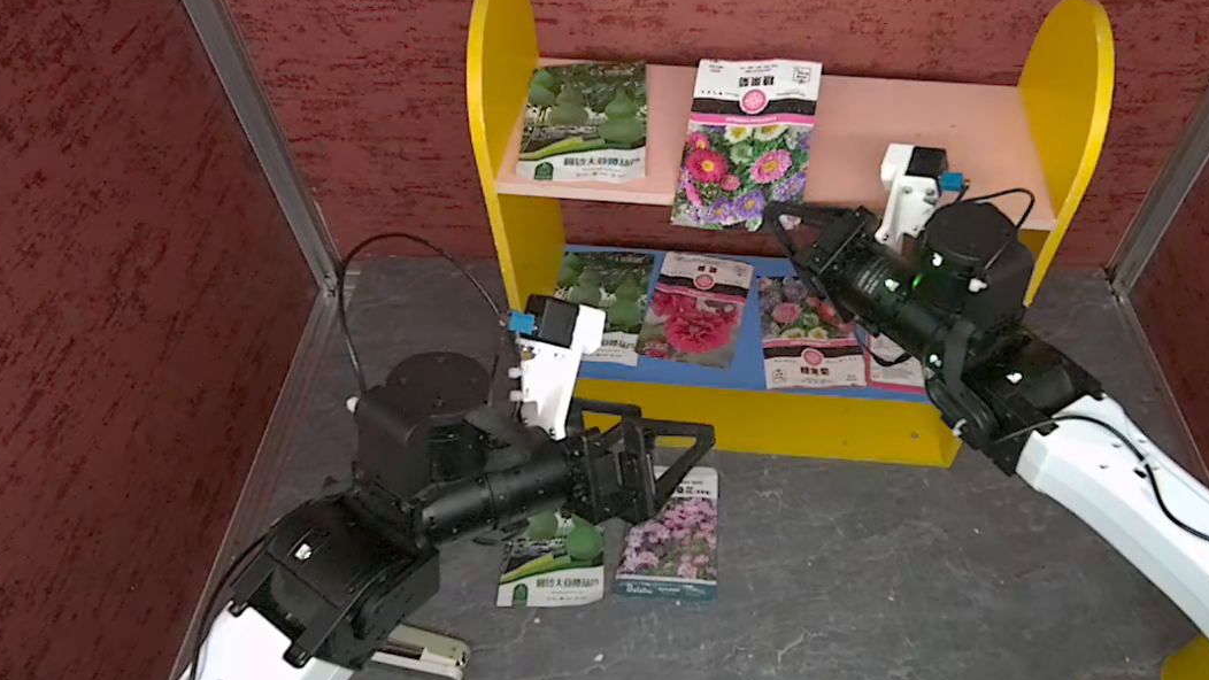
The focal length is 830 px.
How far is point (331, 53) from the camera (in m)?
0.996
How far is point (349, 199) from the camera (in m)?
1.178
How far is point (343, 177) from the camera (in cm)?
114.6
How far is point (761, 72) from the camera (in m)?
0.755
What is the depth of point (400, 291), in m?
1.201
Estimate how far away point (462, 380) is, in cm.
47.5
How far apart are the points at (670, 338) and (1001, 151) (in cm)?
40.1
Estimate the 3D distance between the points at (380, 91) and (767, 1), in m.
0.489
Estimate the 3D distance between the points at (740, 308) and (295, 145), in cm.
63.0
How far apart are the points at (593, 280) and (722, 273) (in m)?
0.158
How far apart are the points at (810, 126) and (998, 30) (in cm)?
39.9
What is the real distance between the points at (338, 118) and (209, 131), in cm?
15.5
